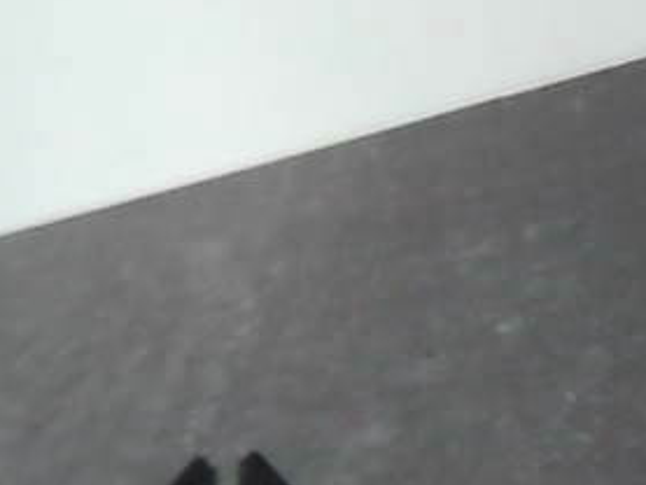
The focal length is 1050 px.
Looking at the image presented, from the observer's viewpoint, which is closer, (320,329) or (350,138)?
(320,329)

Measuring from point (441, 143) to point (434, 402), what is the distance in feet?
0.923

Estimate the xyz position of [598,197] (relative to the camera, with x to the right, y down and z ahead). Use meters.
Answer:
(0.153, -0.026, 0.608)

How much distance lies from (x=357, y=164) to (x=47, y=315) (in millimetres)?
243

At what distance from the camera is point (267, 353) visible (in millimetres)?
579

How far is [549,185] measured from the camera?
0.637m

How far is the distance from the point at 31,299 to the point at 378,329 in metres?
0.298

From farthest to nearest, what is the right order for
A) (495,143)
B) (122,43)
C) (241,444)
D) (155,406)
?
(122,43)
(495,143)
(155,406)
(241,444)

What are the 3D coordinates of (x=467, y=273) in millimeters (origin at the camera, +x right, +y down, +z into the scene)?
(78, 17, 584)

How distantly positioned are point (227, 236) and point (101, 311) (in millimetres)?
102

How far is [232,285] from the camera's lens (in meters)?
0.660

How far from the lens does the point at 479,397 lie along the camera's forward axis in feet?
1.608

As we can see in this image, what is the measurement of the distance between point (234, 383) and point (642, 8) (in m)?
0.384

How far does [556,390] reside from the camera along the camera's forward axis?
0.478 m

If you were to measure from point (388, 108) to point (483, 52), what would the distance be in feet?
0.257

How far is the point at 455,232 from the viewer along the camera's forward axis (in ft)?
2.054

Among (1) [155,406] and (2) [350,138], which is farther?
(2) [350,138]

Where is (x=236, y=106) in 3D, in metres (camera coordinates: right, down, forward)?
(-0.065, -0.103, 0.789)

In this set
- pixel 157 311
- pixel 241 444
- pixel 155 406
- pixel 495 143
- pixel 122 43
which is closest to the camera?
pixel 241 444

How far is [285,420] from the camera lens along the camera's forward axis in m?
0.522

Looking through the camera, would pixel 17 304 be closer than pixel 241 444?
No

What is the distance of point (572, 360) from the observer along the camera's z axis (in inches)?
19.39

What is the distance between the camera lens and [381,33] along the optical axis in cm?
75.0
